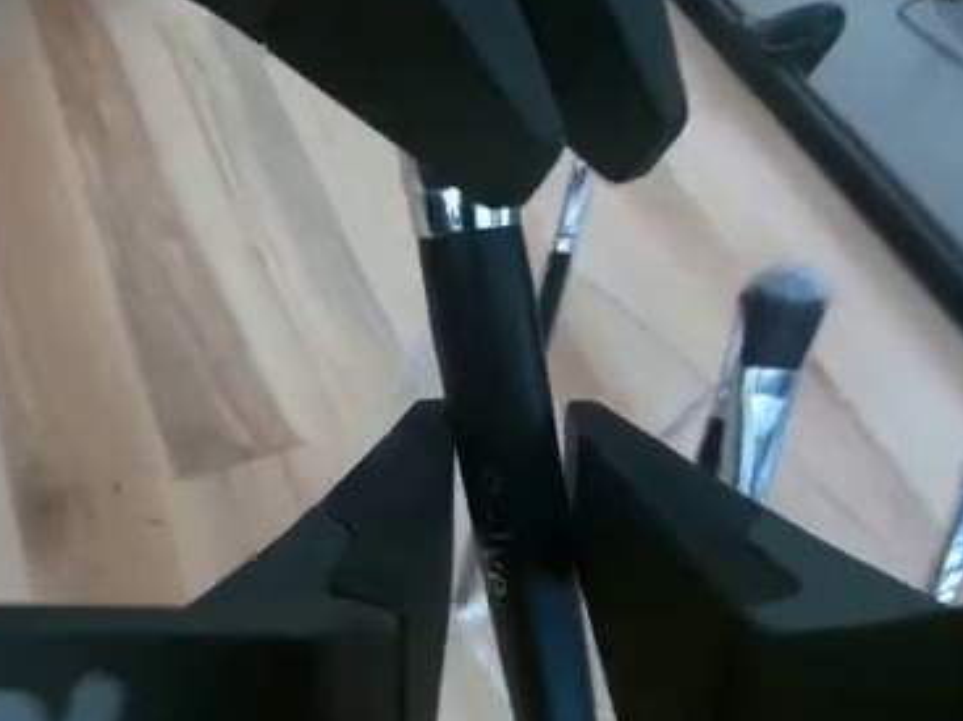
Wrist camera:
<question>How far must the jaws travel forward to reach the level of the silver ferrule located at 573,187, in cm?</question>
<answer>27.7</answer>
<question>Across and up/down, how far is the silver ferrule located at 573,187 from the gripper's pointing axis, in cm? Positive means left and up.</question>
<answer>[-5.4, -4.0]</answer>
